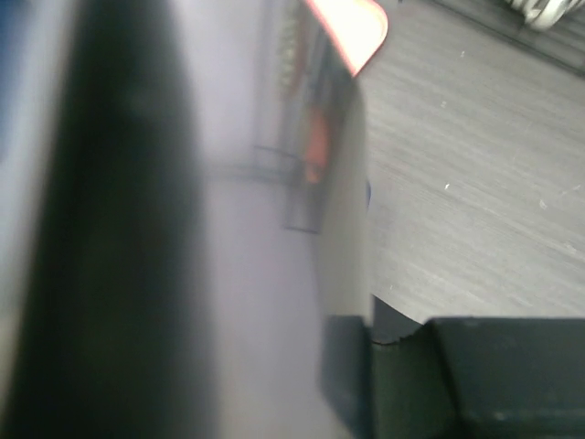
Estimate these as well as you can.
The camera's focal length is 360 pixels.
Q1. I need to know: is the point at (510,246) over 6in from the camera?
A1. Yes.

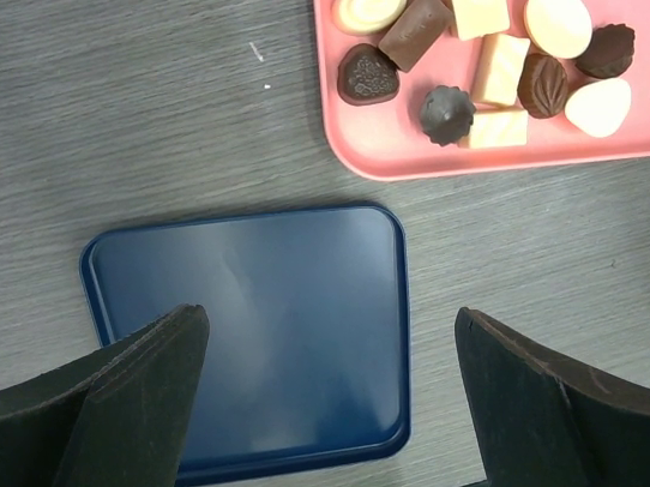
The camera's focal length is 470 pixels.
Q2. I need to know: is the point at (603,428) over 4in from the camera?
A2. No.

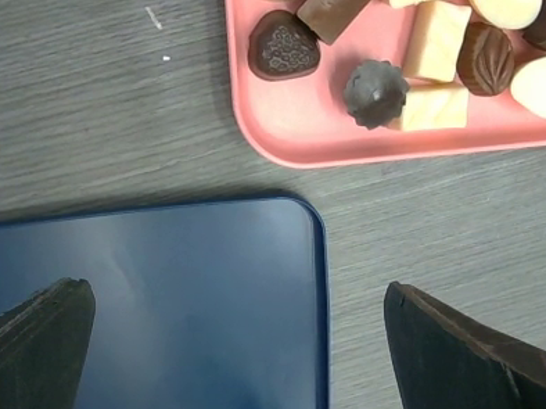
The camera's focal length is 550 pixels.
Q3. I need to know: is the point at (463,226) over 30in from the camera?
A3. No.

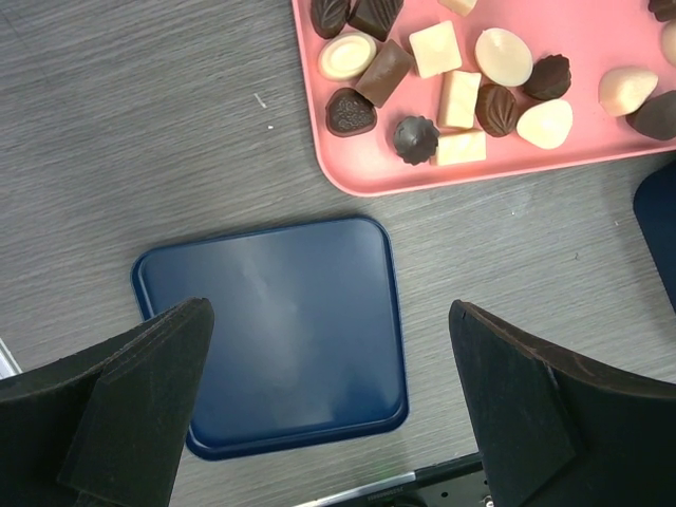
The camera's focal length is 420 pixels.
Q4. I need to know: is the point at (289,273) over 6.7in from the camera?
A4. Yes.

